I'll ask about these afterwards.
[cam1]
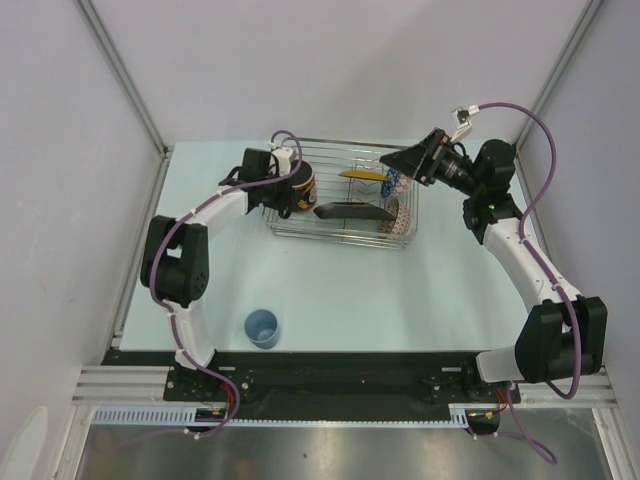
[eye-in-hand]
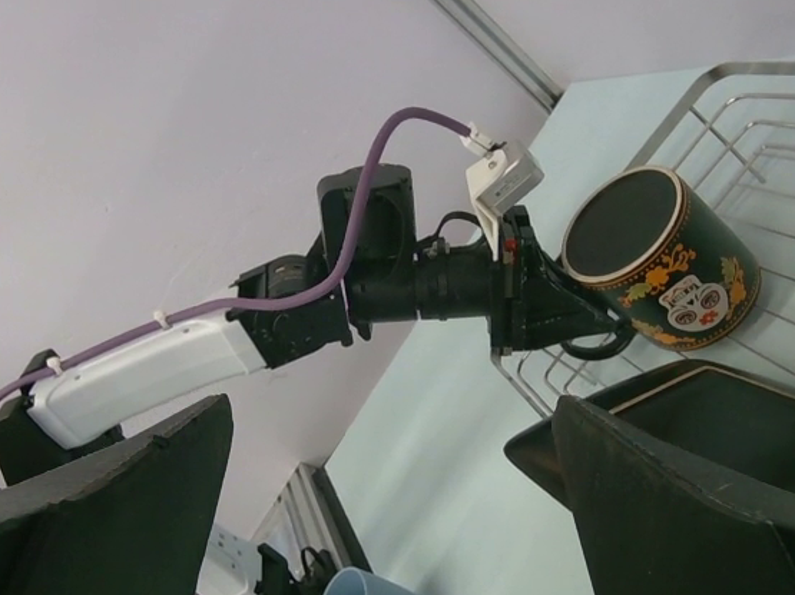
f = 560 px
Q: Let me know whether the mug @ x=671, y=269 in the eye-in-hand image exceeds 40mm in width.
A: yep
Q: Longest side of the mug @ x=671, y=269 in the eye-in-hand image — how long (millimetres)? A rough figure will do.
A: 147mm
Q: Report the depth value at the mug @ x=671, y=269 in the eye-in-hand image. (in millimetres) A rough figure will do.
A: 384mm
